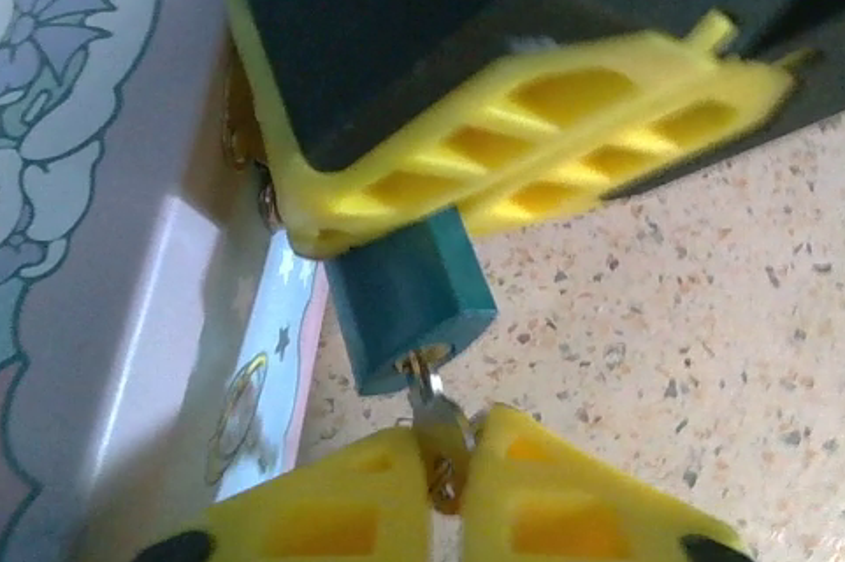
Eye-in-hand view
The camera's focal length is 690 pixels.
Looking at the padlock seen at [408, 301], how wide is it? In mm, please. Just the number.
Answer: 15
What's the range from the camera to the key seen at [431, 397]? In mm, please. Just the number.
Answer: 87
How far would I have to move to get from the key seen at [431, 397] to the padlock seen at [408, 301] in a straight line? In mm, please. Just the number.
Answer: 13
